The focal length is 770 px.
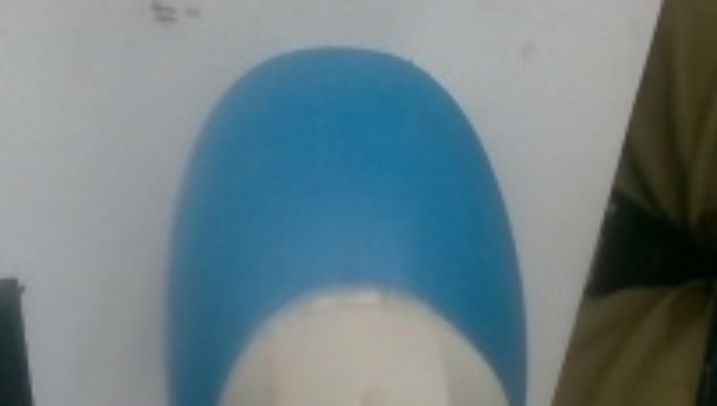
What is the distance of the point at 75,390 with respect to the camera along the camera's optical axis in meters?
0.263

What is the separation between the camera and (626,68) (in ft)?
0.903

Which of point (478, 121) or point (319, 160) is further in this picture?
point (478, 121)

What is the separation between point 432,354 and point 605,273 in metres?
0.452

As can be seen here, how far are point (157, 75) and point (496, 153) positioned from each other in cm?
11.9

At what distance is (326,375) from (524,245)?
0.208 metres

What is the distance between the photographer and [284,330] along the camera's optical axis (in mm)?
82

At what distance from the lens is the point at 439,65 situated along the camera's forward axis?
0.884 ft

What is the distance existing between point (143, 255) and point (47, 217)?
36mm

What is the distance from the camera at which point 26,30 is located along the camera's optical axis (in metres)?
0.256

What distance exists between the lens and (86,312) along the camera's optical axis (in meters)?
0.262

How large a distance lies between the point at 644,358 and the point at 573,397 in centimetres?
4.6

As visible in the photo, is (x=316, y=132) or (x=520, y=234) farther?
(x=520, y=234)

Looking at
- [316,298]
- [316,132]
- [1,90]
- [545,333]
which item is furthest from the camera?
[545,333]

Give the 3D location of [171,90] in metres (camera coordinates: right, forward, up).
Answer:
(-0.065, 0.261, 0.038)

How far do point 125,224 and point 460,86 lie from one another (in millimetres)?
125

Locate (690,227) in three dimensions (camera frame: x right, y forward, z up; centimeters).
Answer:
(19.1, 46.5, -1.5)

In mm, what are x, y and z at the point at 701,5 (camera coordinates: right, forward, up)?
(167, 403, 97)

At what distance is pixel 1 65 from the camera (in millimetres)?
255

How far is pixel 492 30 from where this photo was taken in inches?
10.65

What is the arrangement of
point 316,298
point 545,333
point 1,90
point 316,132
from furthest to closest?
1. point 545,333
2. point 1,90
3. point 316,132
4. point 316,298

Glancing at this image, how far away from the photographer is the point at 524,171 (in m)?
0.274

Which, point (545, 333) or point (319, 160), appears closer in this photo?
point (319, 160)
